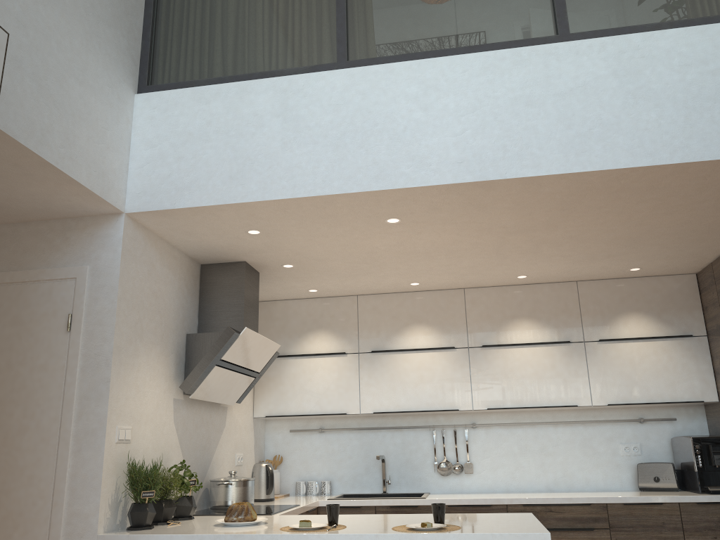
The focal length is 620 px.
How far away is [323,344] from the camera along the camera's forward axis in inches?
198

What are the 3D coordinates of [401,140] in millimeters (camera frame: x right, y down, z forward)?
(207, -638, 3084)

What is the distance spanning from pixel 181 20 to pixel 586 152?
7.74ft

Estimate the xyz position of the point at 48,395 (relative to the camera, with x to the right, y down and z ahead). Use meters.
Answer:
(-1.52, 0.61, 3.03)

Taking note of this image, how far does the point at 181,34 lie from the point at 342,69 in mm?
1012

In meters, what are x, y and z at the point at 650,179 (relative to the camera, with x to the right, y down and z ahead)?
(1.39, -0.43, 2.99)

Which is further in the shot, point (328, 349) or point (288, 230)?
point (328, 349)

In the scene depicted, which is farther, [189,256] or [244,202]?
[189,256]

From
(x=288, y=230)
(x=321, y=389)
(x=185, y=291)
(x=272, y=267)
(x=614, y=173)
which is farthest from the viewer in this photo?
(x=321, y=389)

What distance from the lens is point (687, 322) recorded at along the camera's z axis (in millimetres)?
4598

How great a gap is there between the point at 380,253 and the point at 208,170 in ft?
4.20

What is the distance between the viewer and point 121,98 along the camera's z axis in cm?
329

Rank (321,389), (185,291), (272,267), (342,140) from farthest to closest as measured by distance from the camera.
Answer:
1. (321,389)
2. (272,267)
3. (185,291)
4. (342,140)

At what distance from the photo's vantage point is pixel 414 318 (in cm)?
495

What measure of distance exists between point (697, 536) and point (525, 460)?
1.23 meters

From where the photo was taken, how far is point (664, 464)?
14.6 ft

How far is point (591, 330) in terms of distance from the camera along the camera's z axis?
15.4ft

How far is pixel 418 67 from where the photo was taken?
318 centimetres

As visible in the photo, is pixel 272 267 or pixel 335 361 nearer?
pixel 272 267

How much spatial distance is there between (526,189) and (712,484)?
262cm

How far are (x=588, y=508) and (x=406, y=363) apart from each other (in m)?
1.60

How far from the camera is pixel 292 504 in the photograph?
415 cm

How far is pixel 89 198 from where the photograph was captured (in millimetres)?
3046
